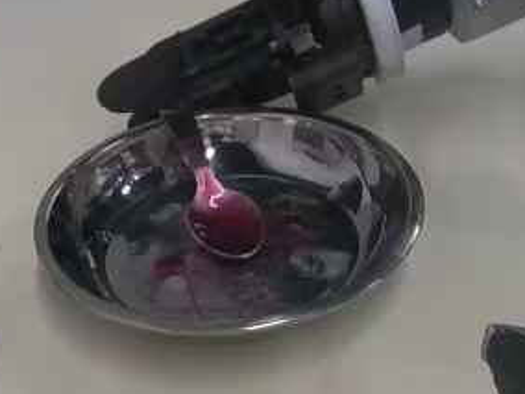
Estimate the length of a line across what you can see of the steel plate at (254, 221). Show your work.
True size ~ 13.2 cm
Edge pixels: (34, 231), (421, 215)
Apparent size = sqrt((421 - 34)**2 + (231 - 215)**2) = 387 px
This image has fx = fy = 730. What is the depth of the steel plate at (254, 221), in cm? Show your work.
Depth = focal length * true size / apparent size = 730 * 13.2 / 387 = 24.9 cm
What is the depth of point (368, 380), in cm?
22.1
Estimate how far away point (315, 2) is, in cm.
27.5
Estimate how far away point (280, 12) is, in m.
0.281
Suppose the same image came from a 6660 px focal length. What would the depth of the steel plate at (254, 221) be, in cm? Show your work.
Depth = focal length * true size / apparent size = 6660 * 13.2 / 387 = 227.2 cm
